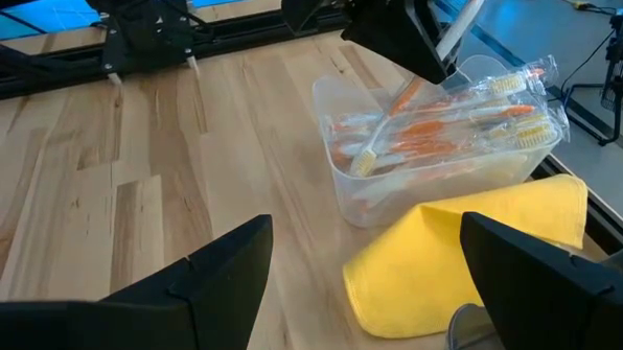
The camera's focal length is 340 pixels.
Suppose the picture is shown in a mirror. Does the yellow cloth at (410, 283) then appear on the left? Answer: yes
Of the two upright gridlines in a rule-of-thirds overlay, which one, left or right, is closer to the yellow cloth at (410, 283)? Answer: right
